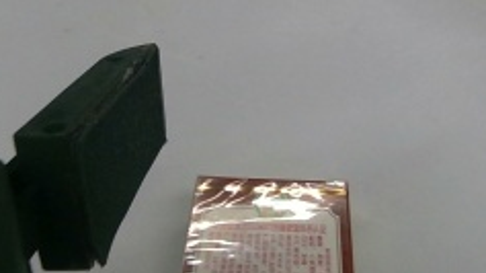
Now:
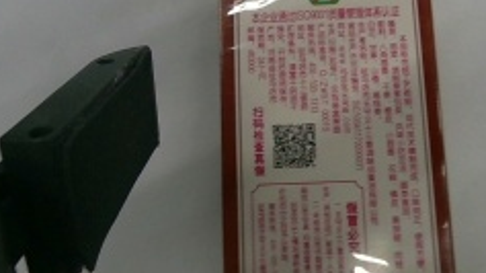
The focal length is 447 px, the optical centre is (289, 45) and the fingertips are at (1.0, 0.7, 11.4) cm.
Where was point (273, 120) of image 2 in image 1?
out of view
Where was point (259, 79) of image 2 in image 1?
out of view
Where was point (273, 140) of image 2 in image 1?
out of view
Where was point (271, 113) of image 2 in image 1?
out of view
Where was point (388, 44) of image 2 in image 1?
[316, 254]
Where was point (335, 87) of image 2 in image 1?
out of view
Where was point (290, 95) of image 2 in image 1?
out of view
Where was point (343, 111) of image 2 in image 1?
out of view
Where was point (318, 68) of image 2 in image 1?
[260, 270]
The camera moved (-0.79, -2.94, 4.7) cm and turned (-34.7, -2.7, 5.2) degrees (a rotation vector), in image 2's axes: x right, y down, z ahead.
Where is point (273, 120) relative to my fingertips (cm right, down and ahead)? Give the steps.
In image 1: out of view, so can't triangulate
Depth ≈ 12.1 cm
Right of the camera = (x - centre x) * depth / focal length = (273 - 289) * 12.1 / 447 = -0.4 cm
Down from the camera = (y - centre y) * depth / focal length = (120 - 45) * 12.1 / 447 = 2.0 cm
Offset = (right, down, depth) - fingertips = (-0.4, 2.0, 12.1) - (1.0, 0.7, 11.4) = (-1.4, 1.3, 0.7) cm
Between the fingers? maybe
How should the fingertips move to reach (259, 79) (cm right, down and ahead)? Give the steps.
In image 1: out of view, so can't triangulate
Depth ≈ 12.4 cm
Right of the camera = (x - centre x) * depth / focal length = (259 - 289) * 12.4 / 447 = -0.8 cm
Down from the camera = (y - centre y) * depth / focal length = (79 - 45) * 12.4 / 447 = 0.9 cm
Offset = (right, down, depth) - fingertips = (-0.8, 0.9, 12.4) - (1.0, 0.7, 11.4) = (-1.8, 0.2, 1.0) cm
Between the fingers? maybe
